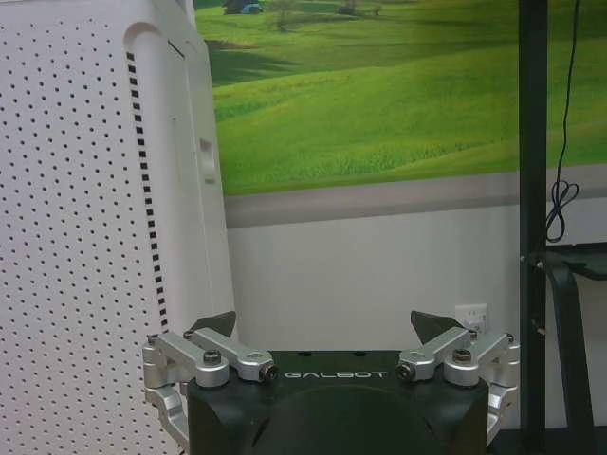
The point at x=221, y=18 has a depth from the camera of 92.0 centimeters.
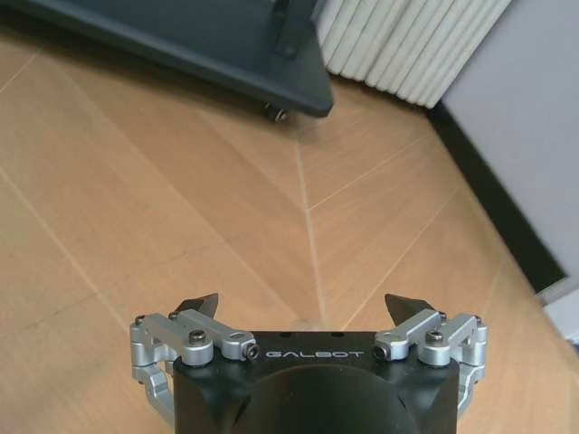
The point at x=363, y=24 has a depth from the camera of 76.9 centimeters.
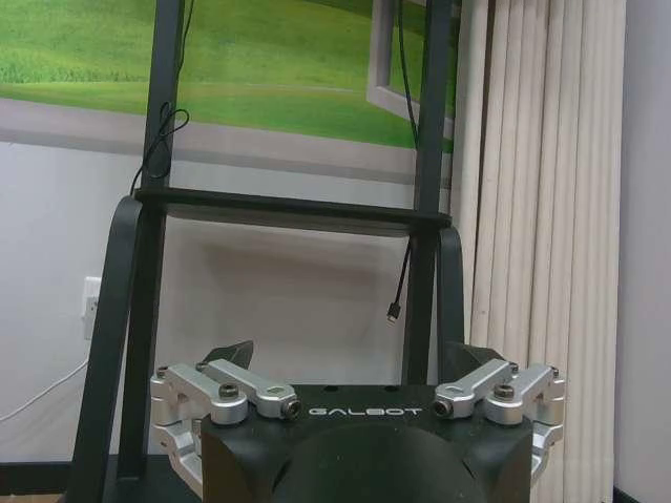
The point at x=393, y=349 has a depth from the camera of 94.2 centimeters.
